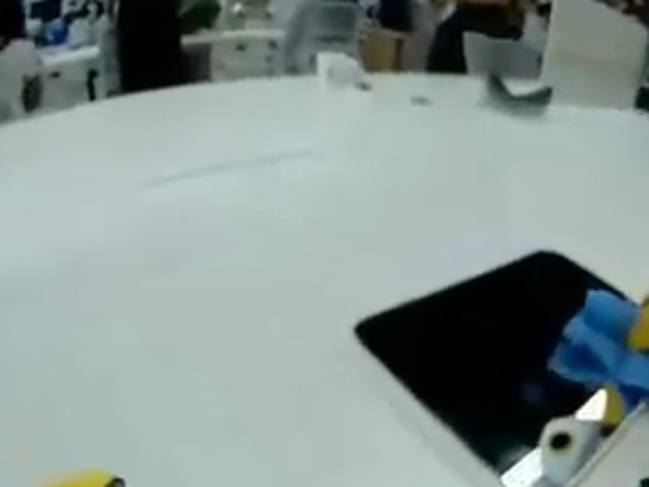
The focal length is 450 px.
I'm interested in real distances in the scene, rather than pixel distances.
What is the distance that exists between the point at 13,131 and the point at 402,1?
16.029 feet

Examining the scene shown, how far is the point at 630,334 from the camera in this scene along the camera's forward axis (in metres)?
0.244

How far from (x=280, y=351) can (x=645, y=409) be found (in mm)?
242

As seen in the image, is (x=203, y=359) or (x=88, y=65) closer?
(x=203, y=359)

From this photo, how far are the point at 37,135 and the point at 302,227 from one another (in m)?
0.669

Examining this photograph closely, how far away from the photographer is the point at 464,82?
1.375 metres

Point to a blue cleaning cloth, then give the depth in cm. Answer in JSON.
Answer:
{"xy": [624, 355], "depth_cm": 24.3}

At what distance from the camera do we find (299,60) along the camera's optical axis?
2.633 metres

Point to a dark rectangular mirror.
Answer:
(500,349)

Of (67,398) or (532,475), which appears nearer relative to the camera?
(532,475)

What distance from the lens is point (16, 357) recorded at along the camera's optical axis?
0.830ft

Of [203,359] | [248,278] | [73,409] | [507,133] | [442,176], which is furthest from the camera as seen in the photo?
[507,133]

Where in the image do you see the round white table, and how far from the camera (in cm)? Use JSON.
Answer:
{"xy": [154, 338], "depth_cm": 28.0}

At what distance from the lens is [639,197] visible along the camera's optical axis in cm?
57.3

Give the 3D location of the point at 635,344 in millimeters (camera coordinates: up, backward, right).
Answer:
(-63, -241, 203)

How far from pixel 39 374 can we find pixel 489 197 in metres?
0.481

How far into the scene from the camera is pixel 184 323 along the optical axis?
0.294 m

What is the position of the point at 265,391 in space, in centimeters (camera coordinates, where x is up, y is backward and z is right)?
(-8.3, -24.5, -3.4)

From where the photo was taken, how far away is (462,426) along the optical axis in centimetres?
21.9

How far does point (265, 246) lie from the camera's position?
384 mm
